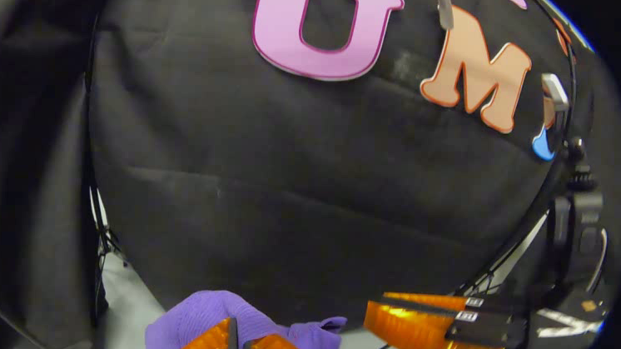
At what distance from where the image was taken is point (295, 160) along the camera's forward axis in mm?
569

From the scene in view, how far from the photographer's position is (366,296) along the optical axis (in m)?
0.764

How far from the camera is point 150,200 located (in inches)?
22.33

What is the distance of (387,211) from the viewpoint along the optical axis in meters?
0.638

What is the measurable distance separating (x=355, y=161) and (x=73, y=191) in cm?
67.4

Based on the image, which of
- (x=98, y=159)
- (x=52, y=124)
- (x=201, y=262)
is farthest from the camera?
(x=201, y=262)

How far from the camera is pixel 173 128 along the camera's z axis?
51.6cm

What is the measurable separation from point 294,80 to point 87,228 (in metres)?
0.679

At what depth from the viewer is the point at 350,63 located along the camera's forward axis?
49.7 cm

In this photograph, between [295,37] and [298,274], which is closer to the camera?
[295,37]

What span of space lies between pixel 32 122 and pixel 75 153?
0.169 meters

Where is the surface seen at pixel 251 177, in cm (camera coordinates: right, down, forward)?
(-12.8, 0.8, 57.3)

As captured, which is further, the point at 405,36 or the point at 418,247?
the point at 418,247

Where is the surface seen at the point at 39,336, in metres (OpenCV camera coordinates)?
(-0.679, 0.477, 0.282)

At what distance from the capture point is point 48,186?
1.228ft

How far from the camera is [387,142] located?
1.854 ft

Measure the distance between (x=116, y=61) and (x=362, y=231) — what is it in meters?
0.748

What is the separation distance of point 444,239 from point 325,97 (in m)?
0.543

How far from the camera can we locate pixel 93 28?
36.1 cm

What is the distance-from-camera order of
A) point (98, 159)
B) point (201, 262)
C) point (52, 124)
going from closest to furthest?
point (52, 124) → point (98, 159) → point (201, 262)

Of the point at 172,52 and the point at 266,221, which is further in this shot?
the point at 266,221

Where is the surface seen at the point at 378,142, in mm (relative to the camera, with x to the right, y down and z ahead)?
(149, -79, 565)

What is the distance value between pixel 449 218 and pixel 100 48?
992mm
